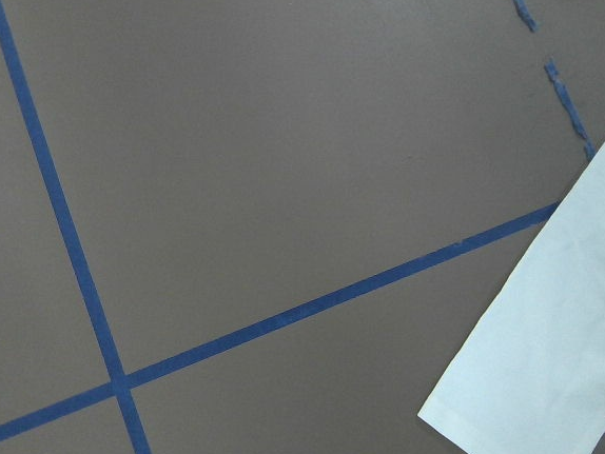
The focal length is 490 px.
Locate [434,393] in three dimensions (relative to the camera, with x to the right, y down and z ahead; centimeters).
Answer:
(9.5, 12.0, 35.7)

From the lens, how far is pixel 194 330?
346 millimetres

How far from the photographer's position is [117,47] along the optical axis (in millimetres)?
374

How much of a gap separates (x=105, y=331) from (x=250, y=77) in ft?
0.711

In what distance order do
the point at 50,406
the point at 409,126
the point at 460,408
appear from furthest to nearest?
the point at 409,126, the point at 460,408, the point at 50,406

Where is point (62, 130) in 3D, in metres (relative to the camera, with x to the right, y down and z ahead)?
(-0.177, -0.072, 0.359)

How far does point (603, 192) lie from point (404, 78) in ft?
0.601

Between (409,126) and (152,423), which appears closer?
(152,423)

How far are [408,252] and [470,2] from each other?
0.723 feet

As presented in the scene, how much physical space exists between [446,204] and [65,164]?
0.941 feet

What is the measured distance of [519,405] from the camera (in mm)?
361

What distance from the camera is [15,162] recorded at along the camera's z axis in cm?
35.1

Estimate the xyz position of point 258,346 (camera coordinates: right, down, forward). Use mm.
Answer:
(-31, 85, 349)

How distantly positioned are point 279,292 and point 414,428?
0.136 meters

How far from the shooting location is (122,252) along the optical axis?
34.9cm

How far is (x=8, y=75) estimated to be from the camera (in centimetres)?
36.1

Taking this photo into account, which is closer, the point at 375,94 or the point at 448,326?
the point at 448,326

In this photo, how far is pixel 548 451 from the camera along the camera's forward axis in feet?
1.175

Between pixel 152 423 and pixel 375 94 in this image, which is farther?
pixel 375 94

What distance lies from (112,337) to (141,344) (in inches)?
0.83

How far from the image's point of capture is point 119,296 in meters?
0.344

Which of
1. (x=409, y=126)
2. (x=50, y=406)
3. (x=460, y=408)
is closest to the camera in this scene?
(x=50, y=406)

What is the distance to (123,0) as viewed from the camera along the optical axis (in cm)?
38.1
